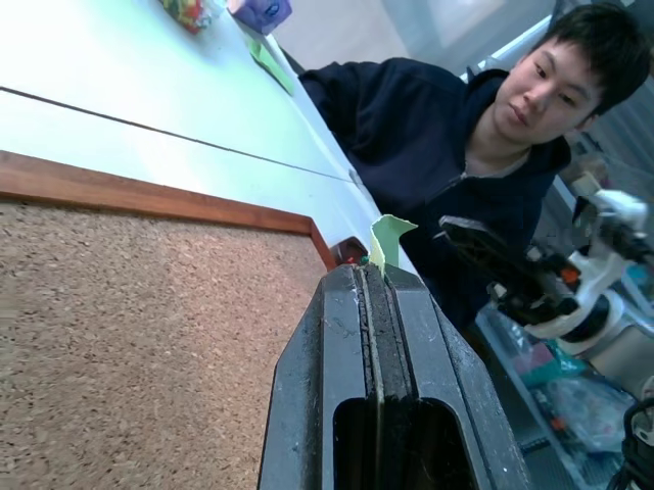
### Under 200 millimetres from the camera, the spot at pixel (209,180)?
no

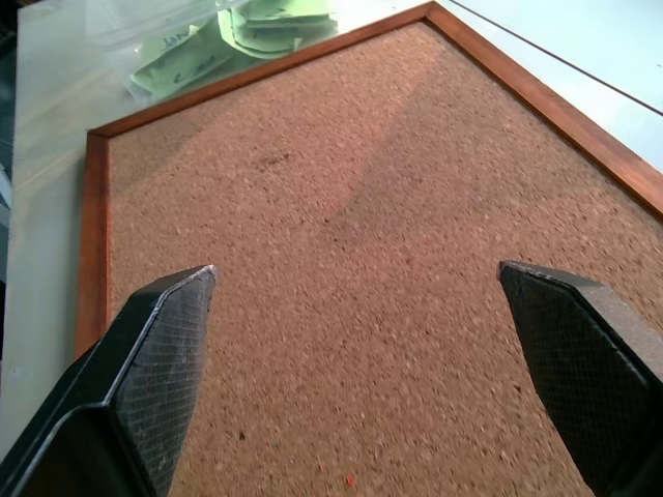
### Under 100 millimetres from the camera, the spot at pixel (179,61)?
no

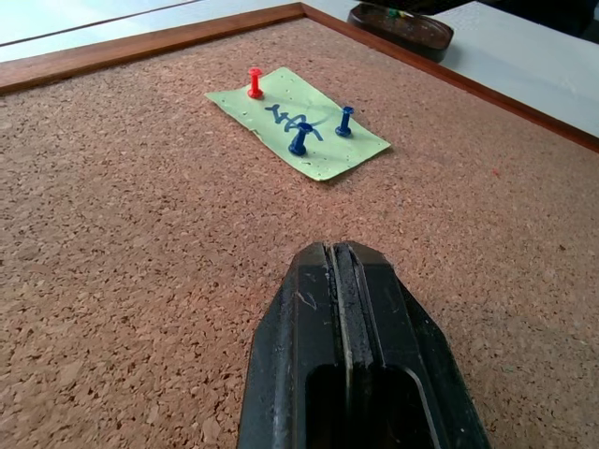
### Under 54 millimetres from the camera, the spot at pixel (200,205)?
no

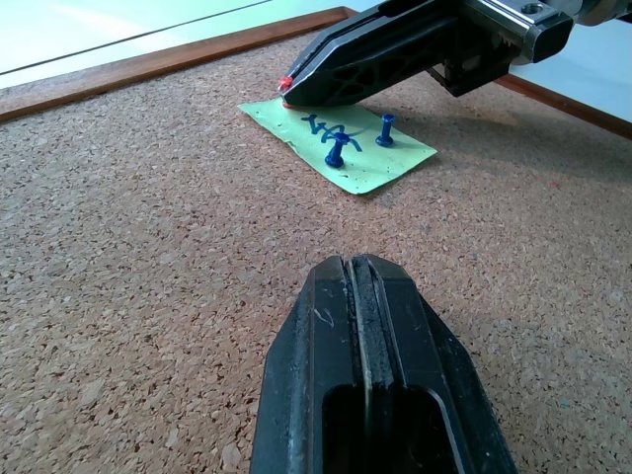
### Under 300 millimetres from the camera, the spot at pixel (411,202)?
yes

